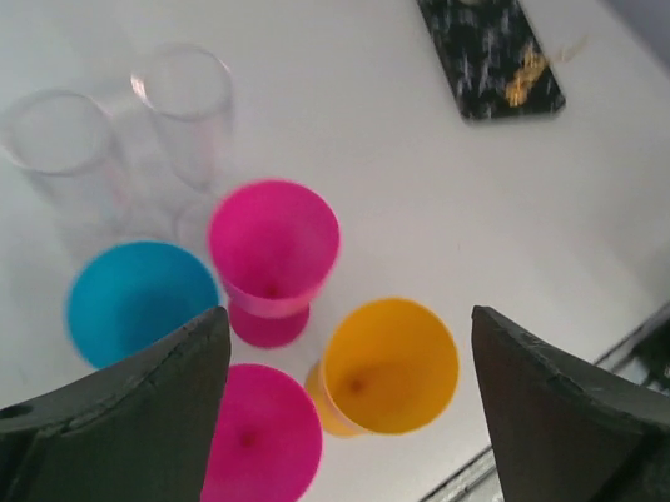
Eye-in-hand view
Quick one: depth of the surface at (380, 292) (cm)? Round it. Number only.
48
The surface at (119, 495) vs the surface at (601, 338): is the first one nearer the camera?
Yep.
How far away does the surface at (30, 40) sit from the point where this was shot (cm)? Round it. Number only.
54
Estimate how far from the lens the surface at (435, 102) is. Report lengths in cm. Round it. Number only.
59
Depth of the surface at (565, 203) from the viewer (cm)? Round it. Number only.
56
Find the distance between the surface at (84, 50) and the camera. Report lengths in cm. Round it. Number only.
54
